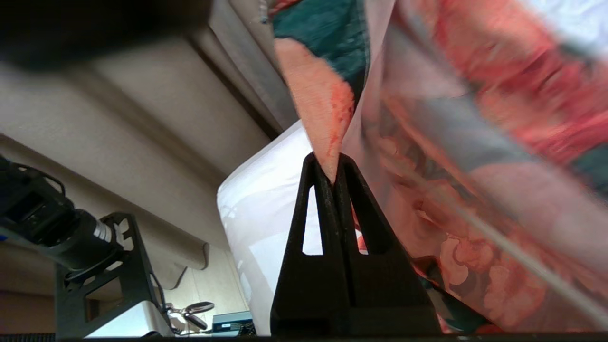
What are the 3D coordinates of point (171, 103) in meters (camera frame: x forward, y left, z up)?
(1.024, 0.447, 0.228)

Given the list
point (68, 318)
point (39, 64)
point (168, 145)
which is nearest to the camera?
point (68, 318)

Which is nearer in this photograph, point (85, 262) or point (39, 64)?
point (85, 262)

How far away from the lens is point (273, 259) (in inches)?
27.09

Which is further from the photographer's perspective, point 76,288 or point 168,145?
point 168,145

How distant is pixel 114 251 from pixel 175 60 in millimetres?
670

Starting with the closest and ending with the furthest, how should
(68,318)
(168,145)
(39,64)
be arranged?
(68,318) < (39,64) < (168,145)

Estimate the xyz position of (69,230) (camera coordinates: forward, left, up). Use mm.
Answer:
(491, 382, -97)

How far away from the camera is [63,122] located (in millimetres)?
818

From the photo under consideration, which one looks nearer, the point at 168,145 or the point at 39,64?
the point at 39,64

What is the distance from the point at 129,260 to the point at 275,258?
0.942ft

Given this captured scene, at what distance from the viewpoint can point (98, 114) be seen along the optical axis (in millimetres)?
872

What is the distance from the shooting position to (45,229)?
1.461 ft

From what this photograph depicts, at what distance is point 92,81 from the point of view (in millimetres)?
835

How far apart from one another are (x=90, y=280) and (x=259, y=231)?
343 millimetres

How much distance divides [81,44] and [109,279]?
62.5 cm

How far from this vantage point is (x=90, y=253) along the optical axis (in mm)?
529

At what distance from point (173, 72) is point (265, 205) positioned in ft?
1.889

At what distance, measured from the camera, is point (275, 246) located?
0.699 m

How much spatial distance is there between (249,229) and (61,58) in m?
0.643

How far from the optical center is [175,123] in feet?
3.460

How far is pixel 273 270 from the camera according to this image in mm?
674

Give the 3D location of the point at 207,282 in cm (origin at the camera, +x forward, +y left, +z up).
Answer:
(146.7, 46.9, -53.9)
